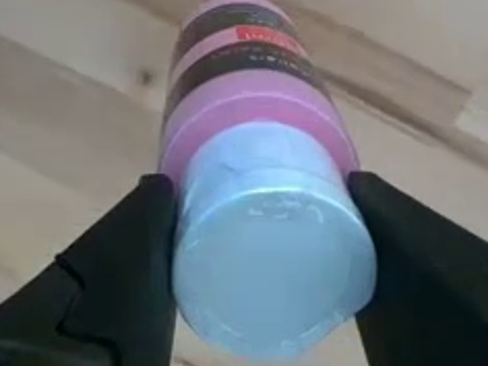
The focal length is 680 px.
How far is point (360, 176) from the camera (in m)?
0.103
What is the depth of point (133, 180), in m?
0.264
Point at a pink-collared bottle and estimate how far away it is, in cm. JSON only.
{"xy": [259, 158], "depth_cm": 9.3}
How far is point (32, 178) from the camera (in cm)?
26.6
